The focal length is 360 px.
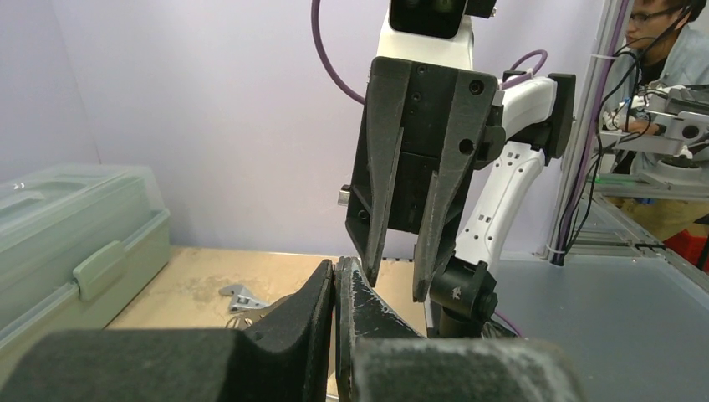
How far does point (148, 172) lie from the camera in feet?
2.272

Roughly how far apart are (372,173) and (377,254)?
4.2 centimetres

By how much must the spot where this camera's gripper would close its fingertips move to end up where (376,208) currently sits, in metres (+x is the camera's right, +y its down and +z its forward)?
(0.016, -0.022, 0.022)

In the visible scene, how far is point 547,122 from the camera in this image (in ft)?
1.614

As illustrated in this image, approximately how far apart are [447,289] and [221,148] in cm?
56.2

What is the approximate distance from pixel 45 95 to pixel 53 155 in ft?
0.373

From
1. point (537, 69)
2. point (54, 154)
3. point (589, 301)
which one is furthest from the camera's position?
point (54, 154)

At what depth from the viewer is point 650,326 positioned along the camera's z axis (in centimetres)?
60.0

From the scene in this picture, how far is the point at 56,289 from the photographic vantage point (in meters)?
0.484

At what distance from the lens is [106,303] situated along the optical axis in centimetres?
56.7

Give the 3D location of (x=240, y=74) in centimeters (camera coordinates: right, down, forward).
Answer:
(-23.7, -25.7, 70.9)

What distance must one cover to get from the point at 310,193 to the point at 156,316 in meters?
0.373

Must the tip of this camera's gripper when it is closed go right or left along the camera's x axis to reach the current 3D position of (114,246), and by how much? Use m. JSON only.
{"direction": "left", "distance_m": 0.378}

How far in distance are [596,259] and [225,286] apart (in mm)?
794

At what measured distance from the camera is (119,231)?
607mm

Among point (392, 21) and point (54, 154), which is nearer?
point (392, 21)

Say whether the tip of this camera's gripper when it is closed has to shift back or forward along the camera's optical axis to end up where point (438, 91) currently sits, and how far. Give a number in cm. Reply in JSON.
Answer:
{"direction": "forward", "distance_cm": 4.6}

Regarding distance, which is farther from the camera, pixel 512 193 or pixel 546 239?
pixel 546 239

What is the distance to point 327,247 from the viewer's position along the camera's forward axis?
2.785 feet

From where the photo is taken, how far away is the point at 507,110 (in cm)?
41.6

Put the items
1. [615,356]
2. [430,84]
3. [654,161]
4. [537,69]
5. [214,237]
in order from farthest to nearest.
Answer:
[654,161] → [214,237] → [537,69] → [615,356] → [430,84]

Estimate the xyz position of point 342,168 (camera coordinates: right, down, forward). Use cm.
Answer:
(-3.8, -7.5, 76.7)

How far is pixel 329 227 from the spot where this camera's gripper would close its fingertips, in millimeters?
683

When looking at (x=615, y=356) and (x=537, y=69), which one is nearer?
(x=615, y=356)

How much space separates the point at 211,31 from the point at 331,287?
0.725 meters

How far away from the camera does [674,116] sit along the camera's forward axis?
2.125 ft

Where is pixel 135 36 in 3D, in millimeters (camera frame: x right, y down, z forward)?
(-443, -330, 700)
